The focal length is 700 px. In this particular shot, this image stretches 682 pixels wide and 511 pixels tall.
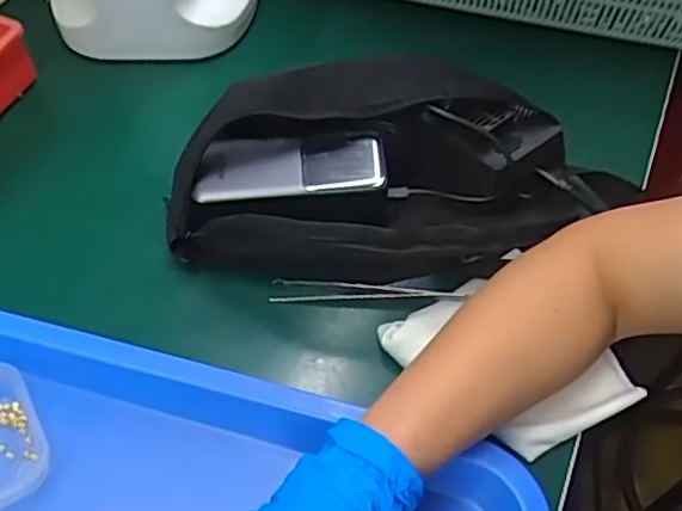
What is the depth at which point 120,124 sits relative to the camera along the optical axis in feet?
1.861

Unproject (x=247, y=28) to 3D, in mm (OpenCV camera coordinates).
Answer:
(-82, -200, 615)

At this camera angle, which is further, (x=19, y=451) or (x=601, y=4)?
(x=601, y=4)

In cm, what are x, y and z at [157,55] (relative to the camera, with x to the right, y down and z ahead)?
(-15.6, -17.0, 59.2)

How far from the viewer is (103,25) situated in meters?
0.566

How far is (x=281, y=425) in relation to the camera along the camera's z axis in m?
0.401

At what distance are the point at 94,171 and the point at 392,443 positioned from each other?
329 millimetres

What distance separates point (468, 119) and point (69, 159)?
1.004 ft

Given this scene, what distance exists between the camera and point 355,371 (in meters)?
0.447

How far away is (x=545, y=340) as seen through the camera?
1.230 ft

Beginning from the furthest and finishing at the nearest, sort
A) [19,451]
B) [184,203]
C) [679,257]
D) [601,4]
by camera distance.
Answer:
[601,4] → [184,203] → [19,451] → [679,257]

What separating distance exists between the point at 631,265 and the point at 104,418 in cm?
31.6

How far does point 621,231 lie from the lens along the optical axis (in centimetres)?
39.4

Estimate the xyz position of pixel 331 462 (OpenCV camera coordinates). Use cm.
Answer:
(-0.4, 9.6, 32.4)

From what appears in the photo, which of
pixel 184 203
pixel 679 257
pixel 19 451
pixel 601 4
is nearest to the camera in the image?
pixel 679 257

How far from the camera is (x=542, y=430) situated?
0.410 m

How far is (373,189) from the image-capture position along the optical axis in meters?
0.461

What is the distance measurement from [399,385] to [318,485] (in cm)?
7.3

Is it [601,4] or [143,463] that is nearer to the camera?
[143,463]

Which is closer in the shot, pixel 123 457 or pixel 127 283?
pixel 123 457

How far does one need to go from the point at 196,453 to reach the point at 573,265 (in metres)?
0.245

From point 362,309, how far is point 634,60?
1.183 ft

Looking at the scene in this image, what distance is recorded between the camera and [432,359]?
0.370 m
